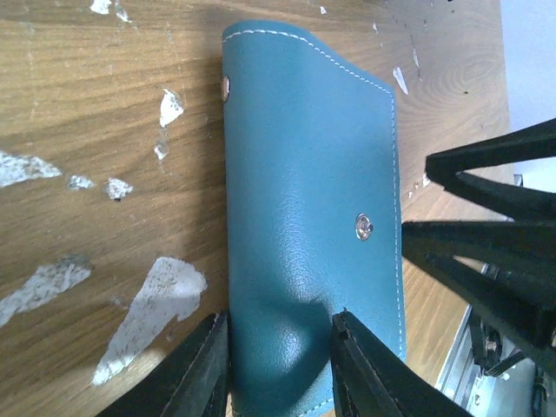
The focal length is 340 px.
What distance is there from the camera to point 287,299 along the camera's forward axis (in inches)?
3.46

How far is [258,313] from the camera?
87 mm

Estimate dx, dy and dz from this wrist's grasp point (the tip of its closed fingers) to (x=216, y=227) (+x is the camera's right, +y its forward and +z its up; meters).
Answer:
(-0.018, 0.004, 0.030)

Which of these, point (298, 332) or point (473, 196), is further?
point (473, 196)

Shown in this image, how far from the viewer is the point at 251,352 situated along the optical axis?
8.7 centimetres

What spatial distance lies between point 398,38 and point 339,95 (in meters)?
0.126

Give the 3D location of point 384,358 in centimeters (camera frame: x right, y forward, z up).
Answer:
(2.1, 6.5, -2.8)

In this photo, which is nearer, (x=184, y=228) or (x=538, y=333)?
(x=184, y=228)

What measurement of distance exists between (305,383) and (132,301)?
0.050 meters

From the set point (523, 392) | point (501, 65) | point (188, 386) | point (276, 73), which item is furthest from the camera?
point (523, 392)

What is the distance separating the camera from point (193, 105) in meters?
0.093

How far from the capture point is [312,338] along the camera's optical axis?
9.3cm

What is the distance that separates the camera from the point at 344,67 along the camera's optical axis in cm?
11.0

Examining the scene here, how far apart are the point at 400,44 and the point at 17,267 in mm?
217

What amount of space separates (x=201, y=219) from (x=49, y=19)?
0.055 metres

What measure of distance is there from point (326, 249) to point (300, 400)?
41 mm

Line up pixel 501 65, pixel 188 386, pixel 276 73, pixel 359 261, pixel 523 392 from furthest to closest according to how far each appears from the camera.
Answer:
1. pixel 523 392
2. pixel 501 65
3. pixel 359 261
4. pixel 276 73
5. pixel 188 386

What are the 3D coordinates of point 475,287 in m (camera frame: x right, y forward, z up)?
(0.079, 0.134, -0.030)

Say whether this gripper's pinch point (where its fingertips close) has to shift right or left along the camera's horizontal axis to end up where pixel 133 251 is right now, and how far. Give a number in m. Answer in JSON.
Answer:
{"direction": "left", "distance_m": 0.035}

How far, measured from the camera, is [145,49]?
0.273ft

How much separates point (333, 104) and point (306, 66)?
0.015 metres

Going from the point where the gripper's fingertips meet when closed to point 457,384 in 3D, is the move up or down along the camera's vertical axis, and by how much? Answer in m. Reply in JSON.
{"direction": "down", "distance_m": 0.110}

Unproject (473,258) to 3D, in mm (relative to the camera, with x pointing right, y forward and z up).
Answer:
(71, 121, -17)

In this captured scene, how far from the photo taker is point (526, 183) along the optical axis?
59.3 cm

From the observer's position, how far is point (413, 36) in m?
0.219

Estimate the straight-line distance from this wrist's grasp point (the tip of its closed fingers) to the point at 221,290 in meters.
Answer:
0.021
